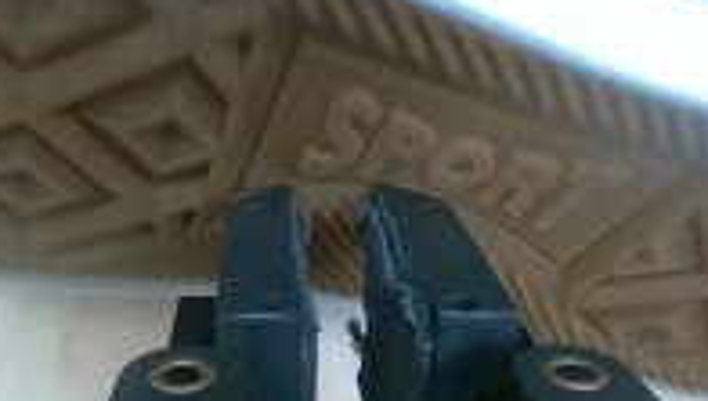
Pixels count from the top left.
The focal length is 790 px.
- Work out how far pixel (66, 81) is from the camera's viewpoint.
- 3.8in.
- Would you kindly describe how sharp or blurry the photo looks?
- Somewhat blurry and soft
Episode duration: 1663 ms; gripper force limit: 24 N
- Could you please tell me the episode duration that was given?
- 1663 ms
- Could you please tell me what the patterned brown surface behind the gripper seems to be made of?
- It seems to be made of molded rubber.
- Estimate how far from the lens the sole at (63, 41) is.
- 3.7in.
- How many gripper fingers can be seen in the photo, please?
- Two
